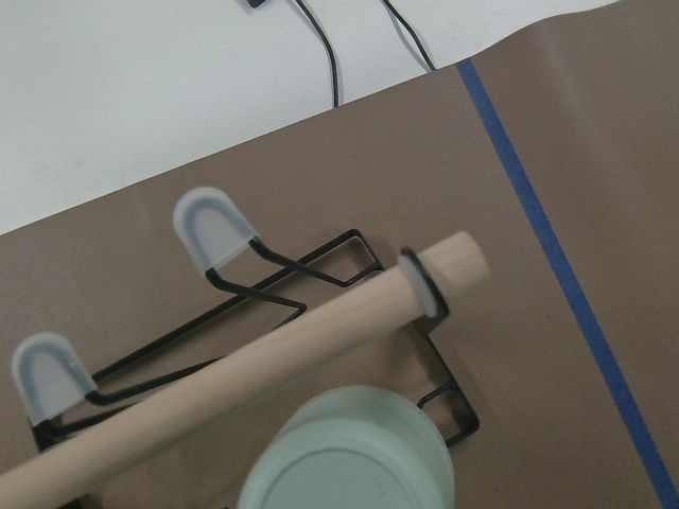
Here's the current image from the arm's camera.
Checking: how far is the wooden rod seen at (266, 351) from my camera right now? No need to be exact. Answer in a sentence. -> I'd estimate 12 cm.
Checking: how far is point (530, 398) from my camera right now? No need to be exact. Answer in a sentence. -> I'd estimate 28 cm.
Checking: how far is point (39, 310) from my camera right now? No need to be exact. Answer in a sentence. -> I'd estimate 33 cm.
Checking: how far is point (191, 112) from my camera right now? No need to be exact. Answer in a sentence. -> I'd estimate 46 cm.
Checking: how far is point (71, 267) from my camera right now? No need to be exact. Answer in a sentence. -> I'd estimate 33 cm.
Checking: how far is point (571, 230) from my camera right now? No need to be exact. Answer in a sentence. -> I'd estimate 29 cm.
Depth reading at point (275, 283)? No need to be exact. Answer in a sentence. -> I'd say 31 cm.
Point (319, 198) is how far from the camera? No need to be exact. Tell me briefly. -> 32 cm or so.
